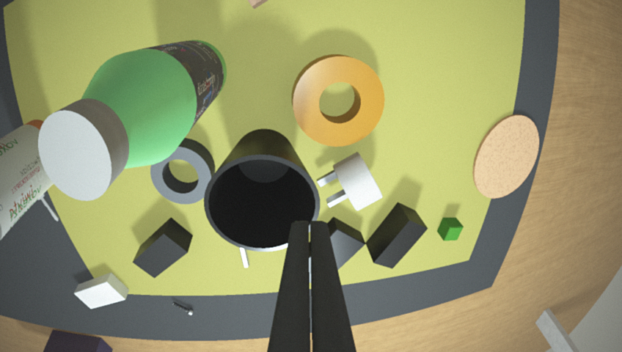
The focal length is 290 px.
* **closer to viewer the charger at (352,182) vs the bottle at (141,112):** the bottle
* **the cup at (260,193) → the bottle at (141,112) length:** 15.7 centimeters
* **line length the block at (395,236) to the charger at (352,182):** 8.5 centimeters
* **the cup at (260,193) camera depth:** 23.8 centimeters
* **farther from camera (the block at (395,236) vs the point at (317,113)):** the block at (395,236)
